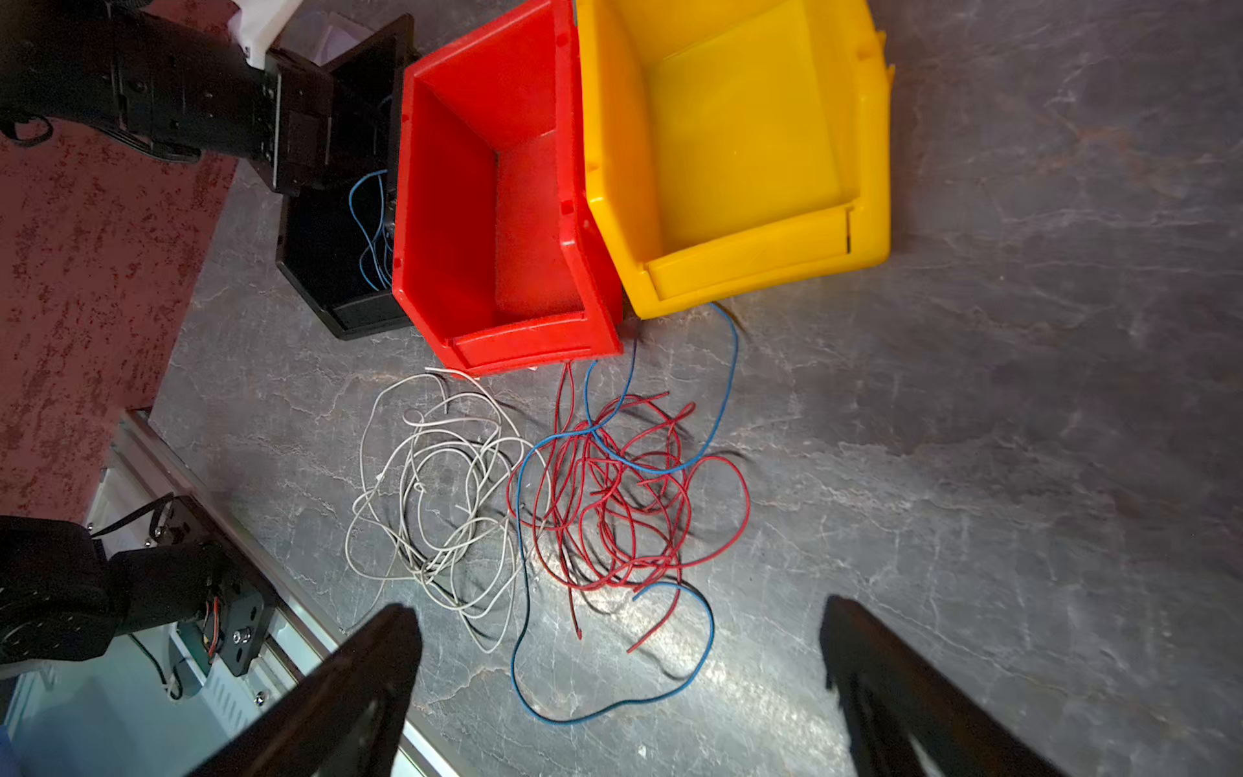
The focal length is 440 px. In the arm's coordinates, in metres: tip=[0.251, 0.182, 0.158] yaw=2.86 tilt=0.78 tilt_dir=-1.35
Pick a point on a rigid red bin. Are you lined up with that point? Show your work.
Rigid red bin: at (511, 348)
Spot straight below the gripper: (740, 541)
Offset right in the image ≈ -0.120 m
Offset up in the image ≈ 0.099 m
Image right, in the arm's axes = (cos(yaw), sin(yaw)) = (cos(2.86), sin(2.86)) = (-0.961, 0.278)
Image up, in the arm's axes = (-sin(yaw), cos(yaw)) = (-0.278, -0.961)
Move = offset right × image right + offset up × image up = -0.120 × (-0.961, 0.278) + 0.099 × (-0.278, -0.961) = (0.088, -0.128) m
Target = tip + move = (0.251, 0.182) + (0.088, -0.128) = (0.339, 0.054) m
Distance to move = √(0.088² + (-0.128)²) = 0.155 m
Lined up (within 0.02 m)? 0.155 ≥ 0.02, so no
